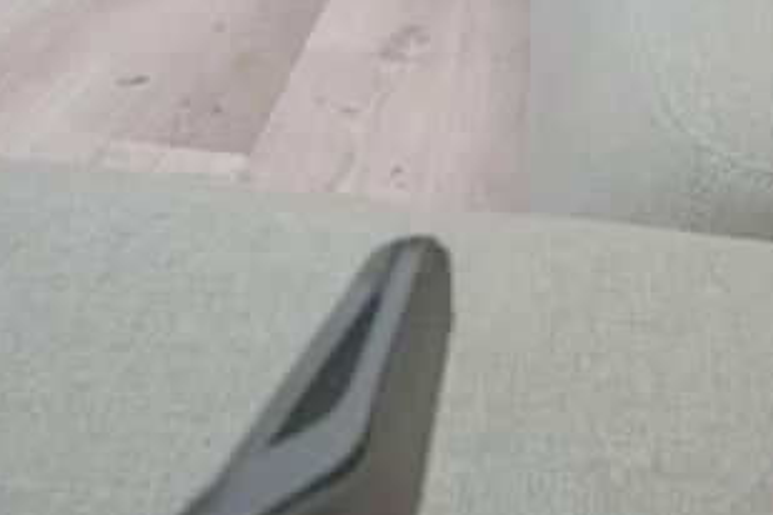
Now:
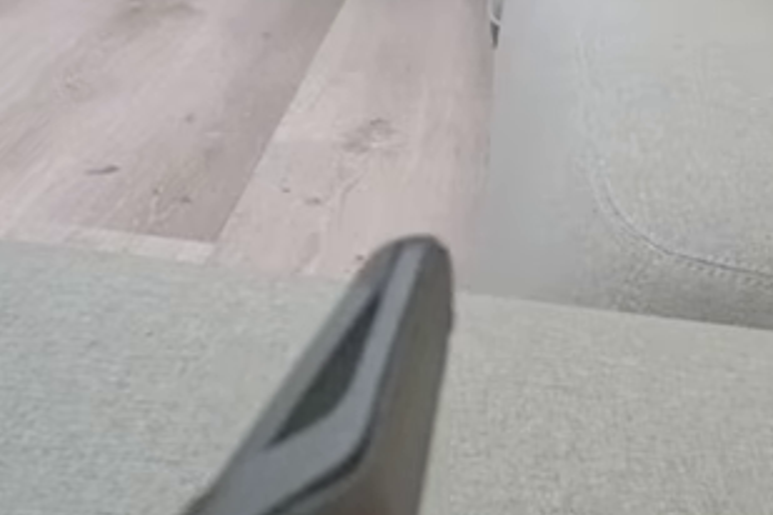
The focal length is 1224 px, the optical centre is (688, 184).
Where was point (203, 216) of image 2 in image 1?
[236, 127]
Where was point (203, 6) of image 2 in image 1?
out of view
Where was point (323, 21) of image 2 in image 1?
out of view
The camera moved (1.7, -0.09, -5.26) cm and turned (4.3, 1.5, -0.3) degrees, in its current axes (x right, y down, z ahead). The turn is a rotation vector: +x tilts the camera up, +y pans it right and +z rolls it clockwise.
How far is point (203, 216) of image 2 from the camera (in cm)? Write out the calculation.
Match in image 1: (236, 127)
Lens distortion: small
Without the rotation = (236, 127) rotated by (-4.3, -1.5, 0.3) degrees = (200, 216)
Shift in x = 200 - 203 = -3 px, too small to triangulate
Depth ≈ 126.6 cm
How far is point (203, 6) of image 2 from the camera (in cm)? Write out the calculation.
Match in image 1: out of view, so can't triangulate
Depth ≈ 195.0 cm
